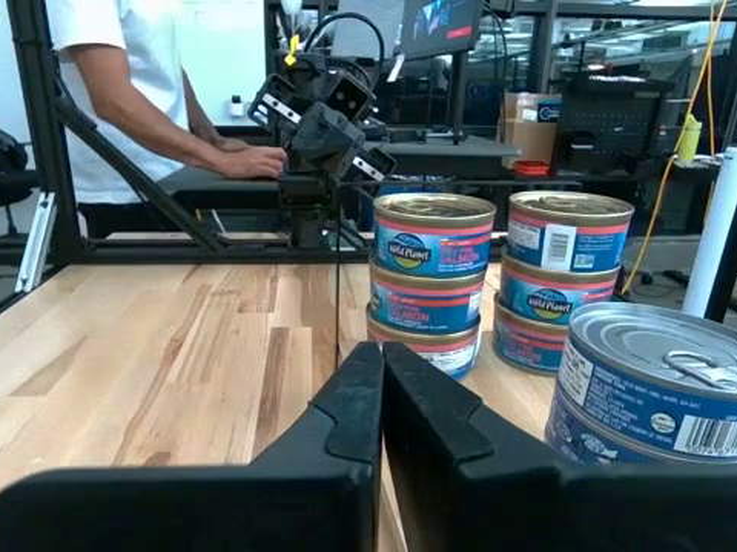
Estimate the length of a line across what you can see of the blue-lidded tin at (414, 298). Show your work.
True size ~ 7.9 cm
Opposite edges: (372, 294), (479, 304)
Size in pixels = sqrt((479 - 372)**2 + (304 - 294)**2) = 107 px
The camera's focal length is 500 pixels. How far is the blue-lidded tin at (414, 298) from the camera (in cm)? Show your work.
Depth = focal length * true size / size in pixels = 500 * 7.9 / 107 = 36.9 cm
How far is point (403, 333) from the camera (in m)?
0.367
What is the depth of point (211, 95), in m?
3.127
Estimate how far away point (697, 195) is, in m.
3.395
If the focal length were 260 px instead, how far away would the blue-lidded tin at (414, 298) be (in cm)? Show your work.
Depth = focal length * true size / size in pixels = 260 * 7.9 / 107 = 19.2 cm
